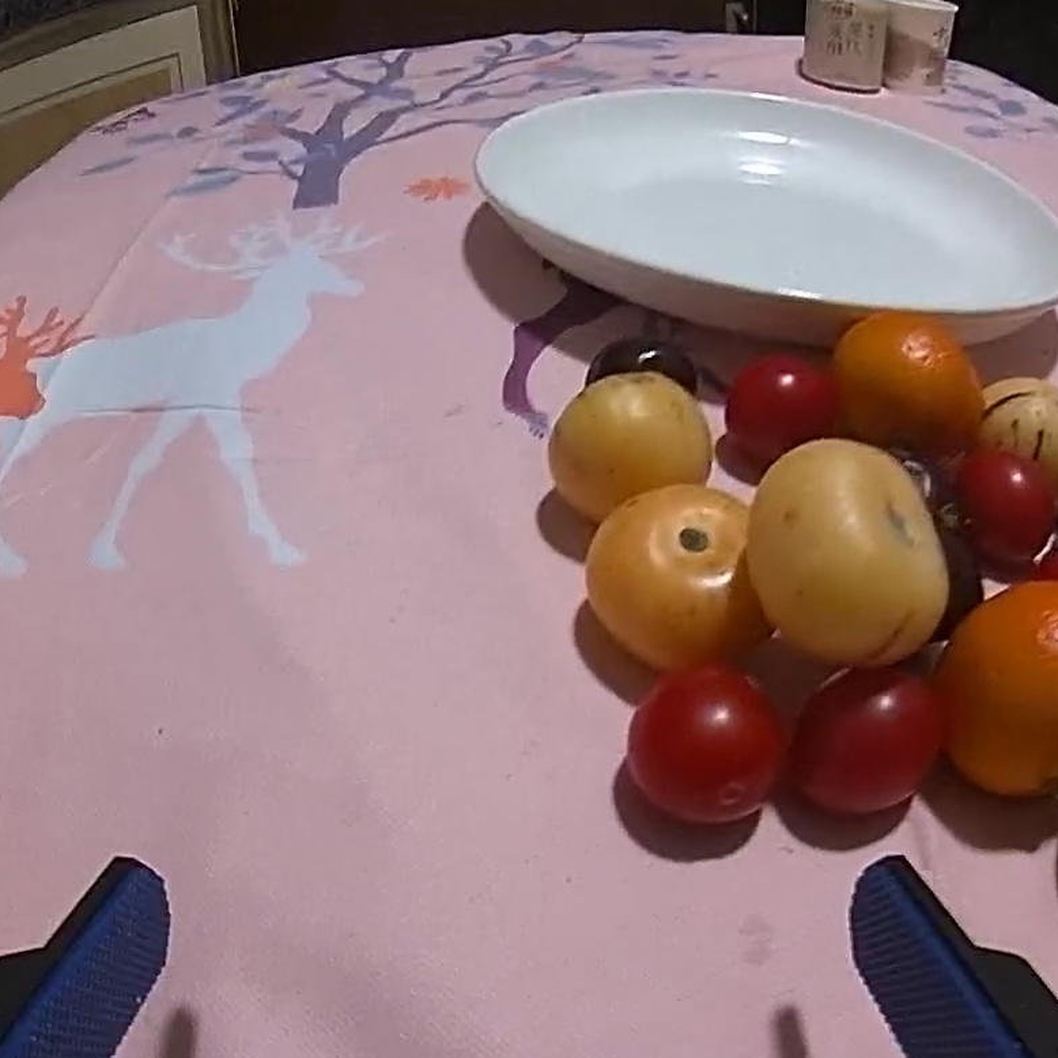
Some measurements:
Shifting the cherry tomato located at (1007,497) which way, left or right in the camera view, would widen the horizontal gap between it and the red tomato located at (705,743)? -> Right.
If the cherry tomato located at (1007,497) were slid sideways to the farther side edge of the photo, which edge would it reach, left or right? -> Left.
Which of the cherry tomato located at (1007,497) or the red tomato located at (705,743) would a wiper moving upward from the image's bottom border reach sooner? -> The red tomato.
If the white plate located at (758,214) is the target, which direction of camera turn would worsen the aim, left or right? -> Left.
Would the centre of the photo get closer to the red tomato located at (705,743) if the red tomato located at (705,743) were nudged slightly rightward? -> No.
